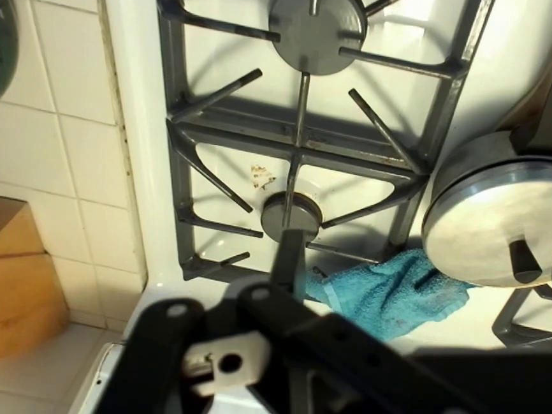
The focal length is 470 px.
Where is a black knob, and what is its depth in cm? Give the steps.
Position in the image: (525, 263)
Opposite edges: (511, 242), (532, 281)
Span in pixels = sqrt((532 - 511)**2 + (281 - 242)**2) = 44 px
True span ~ 3.5 cm
Distance from the camera = focal length * true span / span in pixels = 470 * 3.5 / 44 = 37.4 cm
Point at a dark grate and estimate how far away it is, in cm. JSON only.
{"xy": [171, 62], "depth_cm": 41.4}
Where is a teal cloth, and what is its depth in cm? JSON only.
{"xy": [396, 302], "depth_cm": 49.4}
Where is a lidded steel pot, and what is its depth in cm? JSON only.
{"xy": [494, 228], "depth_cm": 37.3}
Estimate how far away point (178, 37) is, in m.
0.407
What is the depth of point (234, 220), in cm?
54.7
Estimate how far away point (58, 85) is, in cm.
43.8
